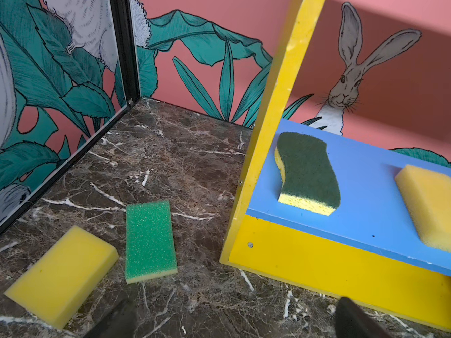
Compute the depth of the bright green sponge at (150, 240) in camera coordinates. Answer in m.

Its depth is about 0.341 meters.

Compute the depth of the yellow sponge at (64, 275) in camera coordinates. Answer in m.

Its depth is about 0.280 meters.

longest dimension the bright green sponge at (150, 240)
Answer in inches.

Somewhere around 4.5 inches.

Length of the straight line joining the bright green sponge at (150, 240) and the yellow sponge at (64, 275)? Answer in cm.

About 10.7 centimeters apart.

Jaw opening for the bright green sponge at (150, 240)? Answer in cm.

6.7 centimeters or so.

